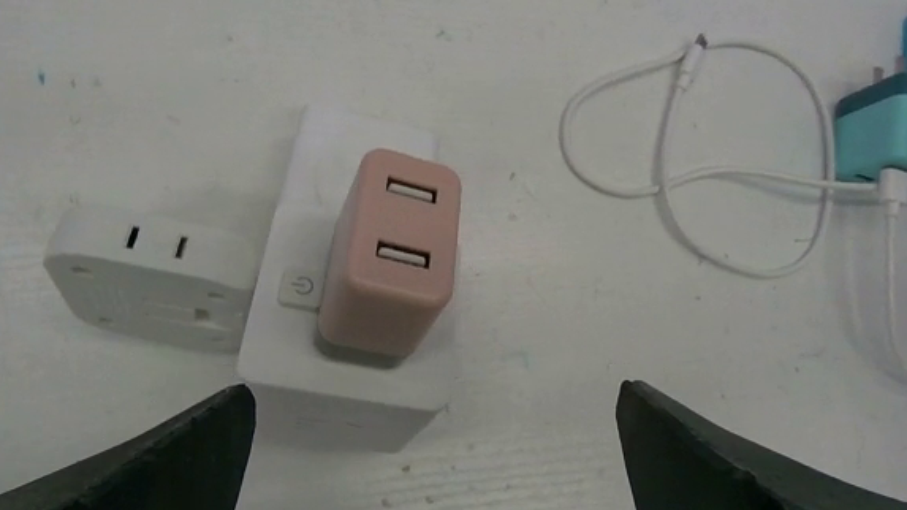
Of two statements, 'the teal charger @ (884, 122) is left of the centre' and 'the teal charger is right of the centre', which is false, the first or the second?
the first
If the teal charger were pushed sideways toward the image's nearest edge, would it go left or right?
right
